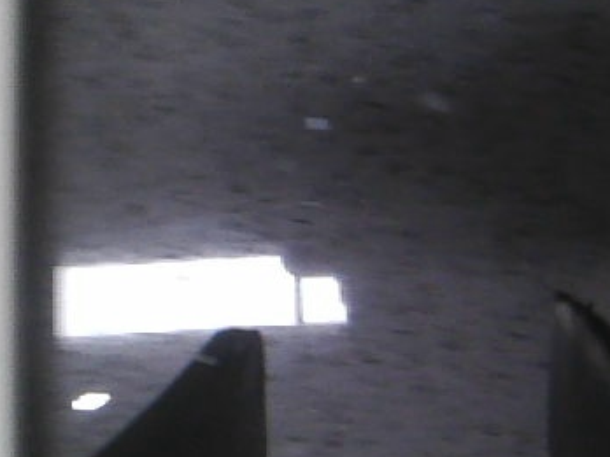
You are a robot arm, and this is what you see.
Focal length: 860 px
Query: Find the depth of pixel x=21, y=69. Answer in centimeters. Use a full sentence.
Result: The camera sees pixel x=21, y=69 at a depth of 21.0 centimeters.
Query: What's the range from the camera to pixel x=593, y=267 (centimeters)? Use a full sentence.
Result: Pixel x=593, y=267 appears at a camera distance of 20.7 centimeters.
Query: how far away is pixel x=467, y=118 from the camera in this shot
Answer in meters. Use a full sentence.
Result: From the lens, pixel x=467, y=118 is about 0.203 meters away.
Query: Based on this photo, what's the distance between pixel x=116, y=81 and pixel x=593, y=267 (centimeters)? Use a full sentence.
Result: As the crow flies, pixel x=116, y=81 to pixel x=593, y=267 is 12.3 centimeters.
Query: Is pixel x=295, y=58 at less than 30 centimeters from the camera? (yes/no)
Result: Yes.
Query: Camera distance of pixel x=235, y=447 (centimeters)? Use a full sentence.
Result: Pixel x=235, y=447 appears at a camera distance of 10.0 centimeters.
